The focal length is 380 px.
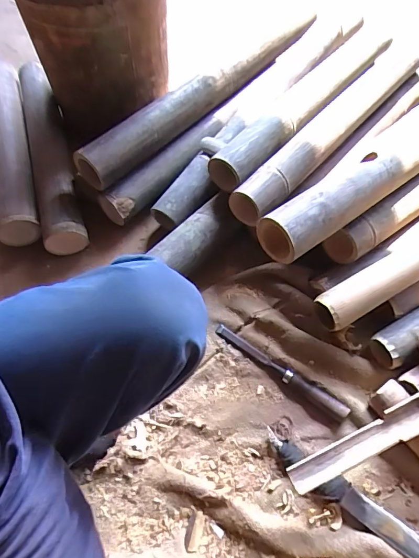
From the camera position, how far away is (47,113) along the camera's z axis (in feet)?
2.717

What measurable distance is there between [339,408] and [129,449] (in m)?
0.319

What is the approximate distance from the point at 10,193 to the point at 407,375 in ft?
2.504

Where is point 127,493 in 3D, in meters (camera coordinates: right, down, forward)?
(-0.117, 0.304, 0.536)

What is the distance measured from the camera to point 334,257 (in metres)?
0.645

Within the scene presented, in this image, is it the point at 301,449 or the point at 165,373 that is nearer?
the point at 165,373

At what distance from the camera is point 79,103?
82.5 centimetres

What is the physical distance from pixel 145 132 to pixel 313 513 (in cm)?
66.2

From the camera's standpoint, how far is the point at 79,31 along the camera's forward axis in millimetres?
614

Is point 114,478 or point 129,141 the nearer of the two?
point 114,478

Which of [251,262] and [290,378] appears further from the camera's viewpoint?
[251,262]

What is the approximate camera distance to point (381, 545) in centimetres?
50.7

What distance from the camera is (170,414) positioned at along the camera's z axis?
58.5cm

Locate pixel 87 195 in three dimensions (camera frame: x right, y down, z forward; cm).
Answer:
(-24.2, -16.6, 75.1)

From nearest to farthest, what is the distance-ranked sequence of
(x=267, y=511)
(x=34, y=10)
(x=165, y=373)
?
(x=165, y=373)
(x=267, y=511)
(x=34, y=10)

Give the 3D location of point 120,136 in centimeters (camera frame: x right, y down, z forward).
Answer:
(-15.6, -25.1, 66.6)

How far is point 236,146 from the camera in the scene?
26.05 inches

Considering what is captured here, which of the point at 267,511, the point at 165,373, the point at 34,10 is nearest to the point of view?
the point at 165,373

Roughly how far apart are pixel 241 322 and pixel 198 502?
0.910ft

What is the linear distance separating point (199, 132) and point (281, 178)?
0.239 m

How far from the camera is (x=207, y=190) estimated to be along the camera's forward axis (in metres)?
0.703

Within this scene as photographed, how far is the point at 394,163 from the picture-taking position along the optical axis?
604 millimetres

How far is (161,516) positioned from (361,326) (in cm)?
42.0
